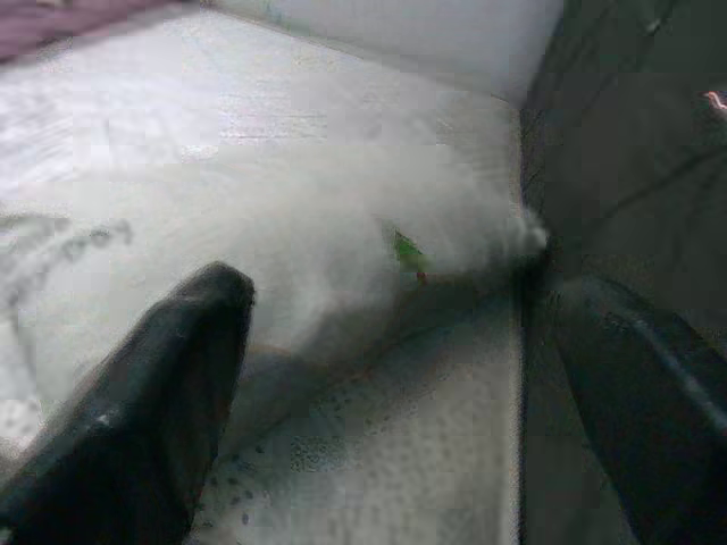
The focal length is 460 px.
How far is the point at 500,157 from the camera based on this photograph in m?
1.011

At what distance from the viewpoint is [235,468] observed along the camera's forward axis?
0.401 m

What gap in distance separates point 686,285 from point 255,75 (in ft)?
3.405

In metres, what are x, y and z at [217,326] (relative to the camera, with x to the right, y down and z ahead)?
(-0.025, 0.010, 0.079)

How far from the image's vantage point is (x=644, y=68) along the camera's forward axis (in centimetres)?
50.1

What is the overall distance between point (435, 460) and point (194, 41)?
1.185 metres

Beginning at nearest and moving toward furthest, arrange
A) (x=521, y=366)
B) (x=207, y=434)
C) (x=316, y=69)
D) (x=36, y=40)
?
(x=207, y=434)
(x=521, y=366)
(x=36, y=40)
(x=316, y=69)

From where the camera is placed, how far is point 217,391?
0.082 meters

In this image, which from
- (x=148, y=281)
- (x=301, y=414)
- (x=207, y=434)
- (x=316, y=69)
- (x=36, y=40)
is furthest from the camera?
(x=316, y=69)

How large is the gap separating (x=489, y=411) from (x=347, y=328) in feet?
0.664

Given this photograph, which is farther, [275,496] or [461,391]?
[461,391]

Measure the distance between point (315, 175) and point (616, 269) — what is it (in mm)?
300

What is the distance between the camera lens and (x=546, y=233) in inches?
25.25

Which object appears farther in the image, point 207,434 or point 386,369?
point 386,369

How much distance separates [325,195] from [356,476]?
266mm

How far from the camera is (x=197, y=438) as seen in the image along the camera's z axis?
2.95 inches

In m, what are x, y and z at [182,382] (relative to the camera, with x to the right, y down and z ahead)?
(-0.026, 0.016, 0.067)

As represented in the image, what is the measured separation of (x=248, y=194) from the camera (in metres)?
0.447

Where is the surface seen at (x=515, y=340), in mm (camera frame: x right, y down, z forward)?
(190, 92, 594)

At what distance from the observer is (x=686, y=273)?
1.014 feet

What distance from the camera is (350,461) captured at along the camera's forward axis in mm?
432

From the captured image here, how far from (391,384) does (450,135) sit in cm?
70.8

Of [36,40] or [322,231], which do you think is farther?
[36,40]
